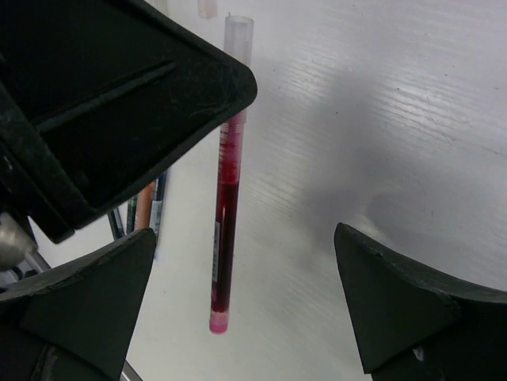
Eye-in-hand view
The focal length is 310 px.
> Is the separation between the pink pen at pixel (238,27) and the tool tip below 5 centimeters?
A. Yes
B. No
B.
